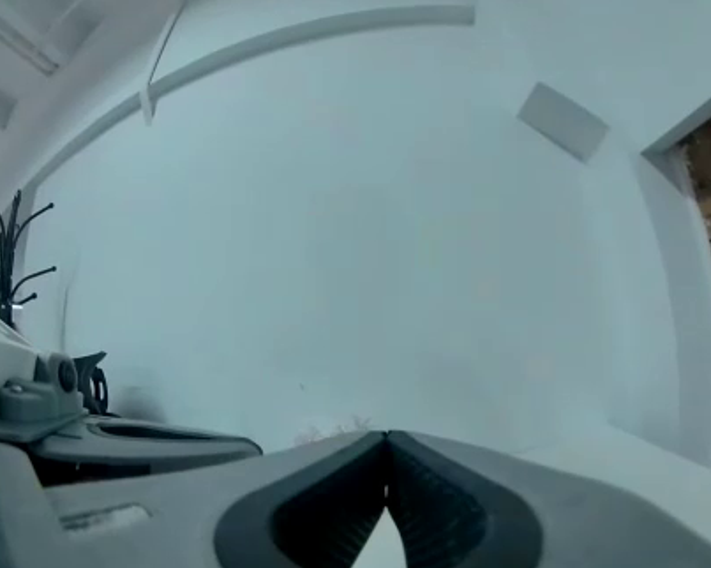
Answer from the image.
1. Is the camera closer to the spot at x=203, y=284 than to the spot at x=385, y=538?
no
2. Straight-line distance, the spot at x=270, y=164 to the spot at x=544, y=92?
~79.1 centimeters
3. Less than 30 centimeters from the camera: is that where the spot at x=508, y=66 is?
no
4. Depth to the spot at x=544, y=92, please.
~51.7 centimeters
